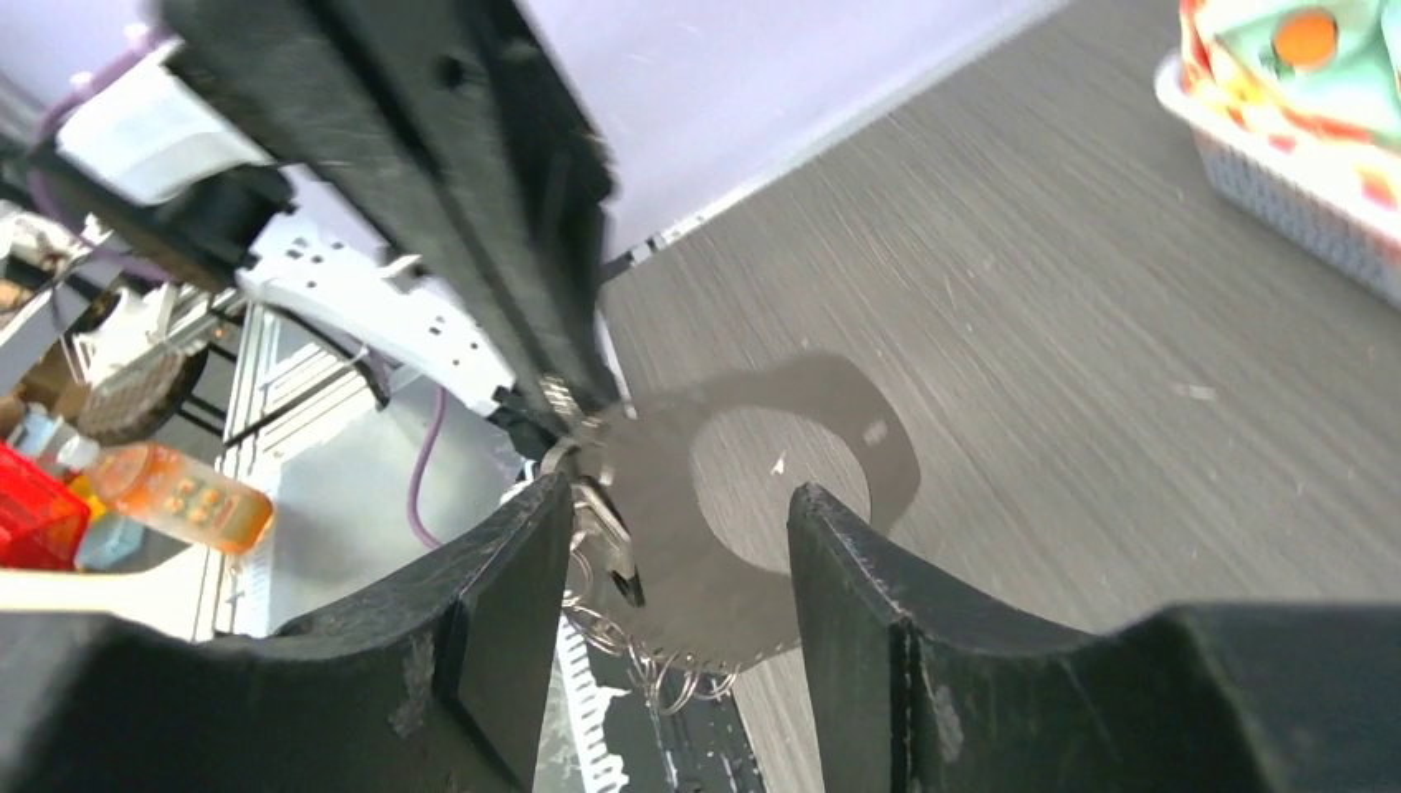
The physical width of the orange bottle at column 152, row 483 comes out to 8 cm.
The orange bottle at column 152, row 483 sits 73 cm from the camera.
